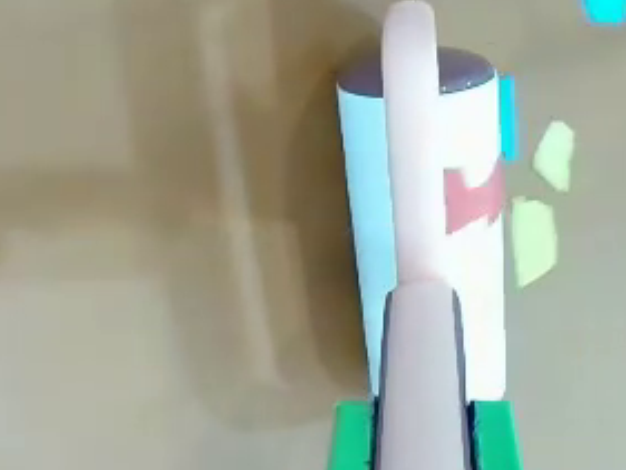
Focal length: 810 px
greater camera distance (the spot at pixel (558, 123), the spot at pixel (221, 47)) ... The spot at pixel (558, 123).
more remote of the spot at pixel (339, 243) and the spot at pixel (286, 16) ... The spot at pixel (339, 243).
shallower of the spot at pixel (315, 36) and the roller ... The roller.
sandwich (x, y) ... Not in this picture.
